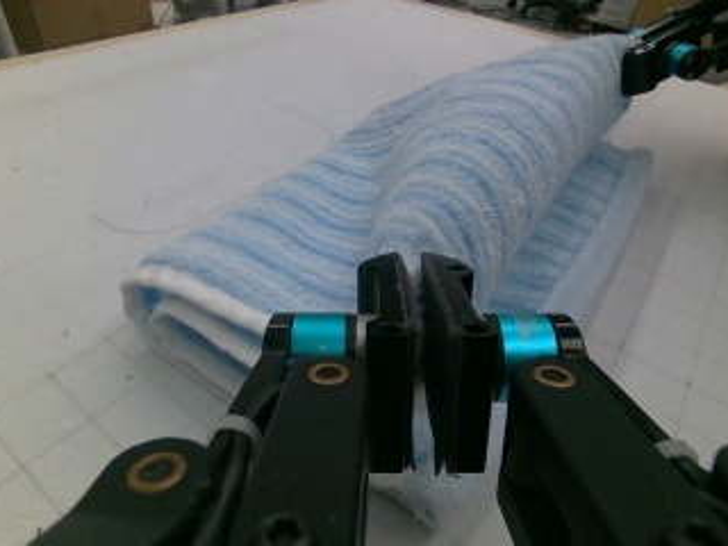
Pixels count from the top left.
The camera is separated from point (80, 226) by 21 centimeters.
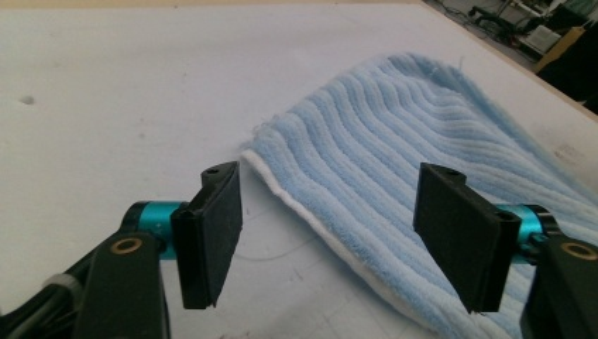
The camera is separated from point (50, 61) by 18 centimeters.
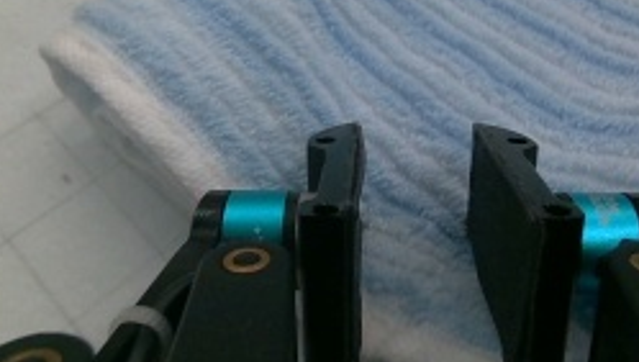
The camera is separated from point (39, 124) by 13 centimeters.
